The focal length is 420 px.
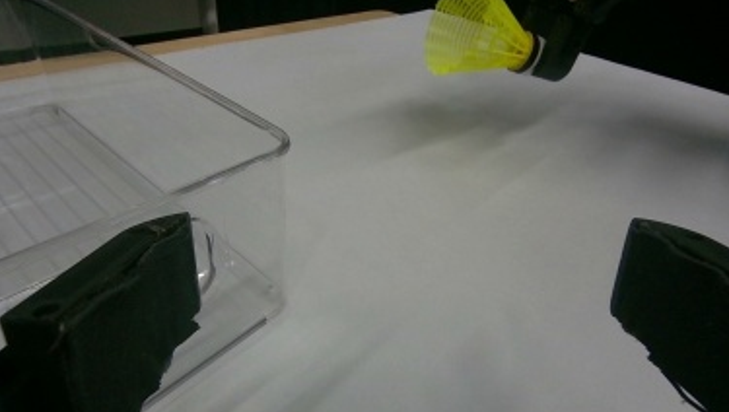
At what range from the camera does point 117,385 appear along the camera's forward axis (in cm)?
6.1

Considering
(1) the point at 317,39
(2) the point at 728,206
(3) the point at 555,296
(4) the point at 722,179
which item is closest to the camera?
(3) the point at 555,296

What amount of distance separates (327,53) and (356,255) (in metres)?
0.291

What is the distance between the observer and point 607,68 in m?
0.502

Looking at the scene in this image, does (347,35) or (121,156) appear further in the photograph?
(347,35)

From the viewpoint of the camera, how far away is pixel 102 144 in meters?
0.264

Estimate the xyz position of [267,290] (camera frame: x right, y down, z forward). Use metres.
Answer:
(-0.038, 0.033, 0.166)

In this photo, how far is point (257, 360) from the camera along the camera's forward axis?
0.530 feet

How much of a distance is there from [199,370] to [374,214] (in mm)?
121

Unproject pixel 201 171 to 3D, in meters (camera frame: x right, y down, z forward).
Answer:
(-0.072, -0.015, 0.185)

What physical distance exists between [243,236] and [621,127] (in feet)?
1.195

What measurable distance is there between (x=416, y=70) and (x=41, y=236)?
34.0 cm

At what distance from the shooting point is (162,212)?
96mm

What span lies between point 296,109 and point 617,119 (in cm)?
28.9

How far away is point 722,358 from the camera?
63mm

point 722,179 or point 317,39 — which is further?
point 317,39

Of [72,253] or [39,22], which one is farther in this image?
[39,22]

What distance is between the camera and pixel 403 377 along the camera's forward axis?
0.163 meters

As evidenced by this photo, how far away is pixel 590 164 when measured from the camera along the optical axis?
0.314 metres

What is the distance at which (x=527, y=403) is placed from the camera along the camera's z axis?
0.524ft

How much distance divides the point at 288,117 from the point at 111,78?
12.6cm

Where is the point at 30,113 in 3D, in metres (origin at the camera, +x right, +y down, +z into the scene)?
(-0.224, -0.062, 0.283)

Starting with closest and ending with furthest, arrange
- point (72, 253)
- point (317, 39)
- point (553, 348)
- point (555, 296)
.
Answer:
1. point (72, 253)
2. point (553, 348)
3. point (555, 296)
4. point (317, 39)
